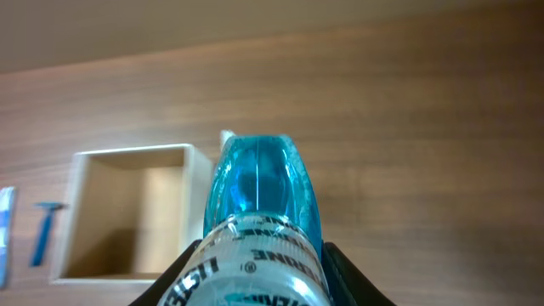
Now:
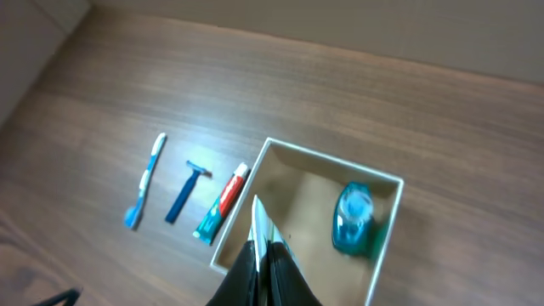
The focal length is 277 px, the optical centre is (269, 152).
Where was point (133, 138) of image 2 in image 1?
out of view
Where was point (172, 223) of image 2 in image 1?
[38, 265]
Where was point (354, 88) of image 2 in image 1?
[172, 84]
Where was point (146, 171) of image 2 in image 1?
[3, 228]
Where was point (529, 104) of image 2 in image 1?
[302, 50]
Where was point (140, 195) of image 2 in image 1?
[3, 253]
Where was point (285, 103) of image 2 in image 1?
[118, 117]
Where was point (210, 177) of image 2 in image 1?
[66, 208]
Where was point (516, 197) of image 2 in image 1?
[308, 125]
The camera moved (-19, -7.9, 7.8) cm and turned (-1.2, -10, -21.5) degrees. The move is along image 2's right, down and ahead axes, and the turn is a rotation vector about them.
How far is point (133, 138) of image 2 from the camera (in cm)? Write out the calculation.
Same point in image 1: out of view, so can't triangulate
Depth by eye ≈ 56.5 cm
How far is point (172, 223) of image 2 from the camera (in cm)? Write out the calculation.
Same point in image 1: (38, 265)
Lens distortion: small
With the camera's turn undone = (38, 265) rotated by (1.2, 10, 21.5) degrees = (90, 173)
Parallax in x = 90 - 172 = -82 px
Pixels from centre = 90 - 269 = -179 px
Depth = (focal length * move right - pixels from centre * move ahead) / parallax = (277 * (-19) - (-179) * 7.8) / (-82) = (-5263 - (-1396.2)) / (-82) = -3866.8 / (-82) = 47.2 cm
